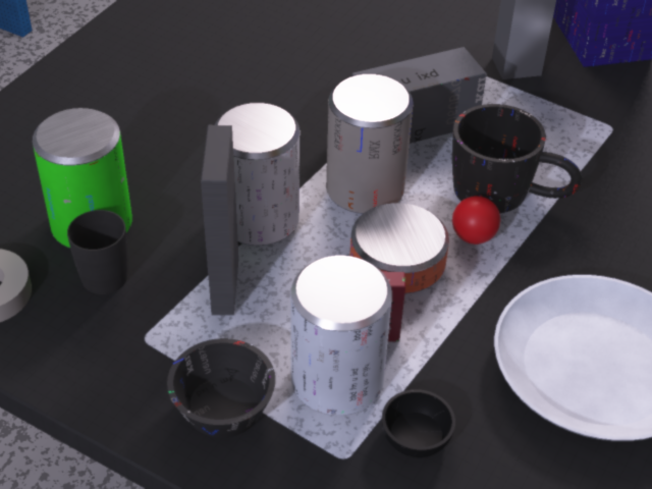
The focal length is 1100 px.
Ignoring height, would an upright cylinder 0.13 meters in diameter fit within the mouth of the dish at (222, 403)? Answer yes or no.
no
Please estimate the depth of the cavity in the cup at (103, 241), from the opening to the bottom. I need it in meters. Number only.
0.05
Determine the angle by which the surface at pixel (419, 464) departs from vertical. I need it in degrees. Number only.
90
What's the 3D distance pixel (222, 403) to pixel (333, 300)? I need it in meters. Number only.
0.14
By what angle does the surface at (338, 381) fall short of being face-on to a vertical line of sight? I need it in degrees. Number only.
90
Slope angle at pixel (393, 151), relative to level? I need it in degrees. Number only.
90
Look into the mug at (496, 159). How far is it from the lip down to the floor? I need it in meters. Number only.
0.07
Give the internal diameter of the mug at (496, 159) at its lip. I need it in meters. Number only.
0.07
